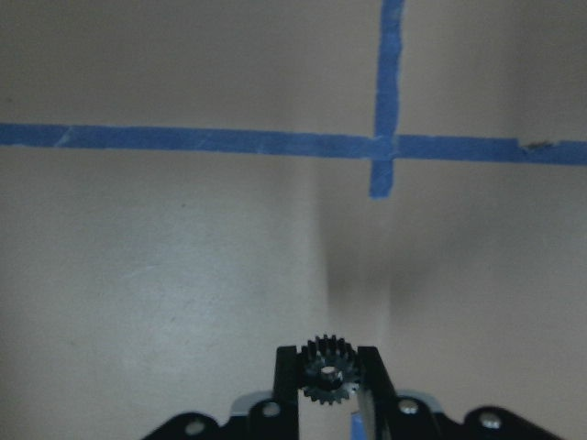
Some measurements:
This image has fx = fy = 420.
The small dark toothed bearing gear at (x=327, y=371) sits 0.4 in from the gripper's fingertips.
